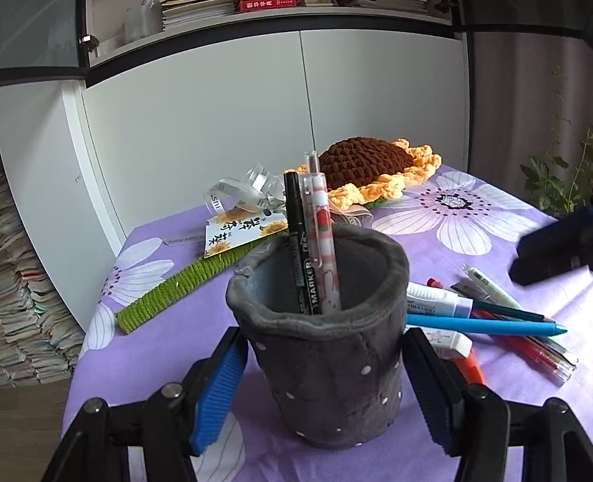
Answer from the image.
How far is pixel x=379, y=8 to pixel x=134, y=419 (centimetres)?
98.2cm

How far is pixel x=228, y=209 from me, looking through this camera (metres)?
0.360m

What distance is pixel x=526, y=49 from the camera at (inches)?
19.4in

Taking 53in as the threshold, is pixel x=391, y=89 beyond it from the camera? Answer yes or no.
no

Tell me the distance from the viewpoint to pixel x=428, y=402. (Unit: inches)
3.1in

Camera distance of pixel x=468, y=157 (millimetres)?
887mm

